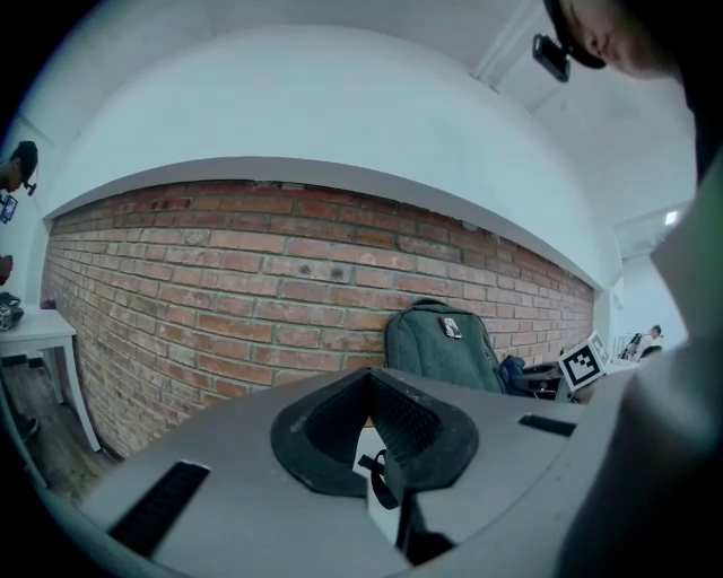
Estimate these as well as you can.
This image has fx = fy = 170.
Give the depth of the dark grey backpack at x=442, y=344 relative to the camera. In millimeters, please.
Depth: 326 mm.

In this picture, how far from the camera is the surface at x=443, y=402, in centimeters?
Maybe 6.3 cm.

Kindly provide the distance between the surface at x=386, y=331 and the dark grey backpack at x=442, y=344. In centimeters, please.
12.2 cm

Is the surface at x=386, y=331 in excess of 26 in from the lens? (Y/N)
N

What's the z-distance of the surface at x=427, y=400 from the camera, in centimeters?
Close to 6.6 cm.

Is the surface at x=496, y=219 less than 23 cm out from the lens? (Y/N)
N

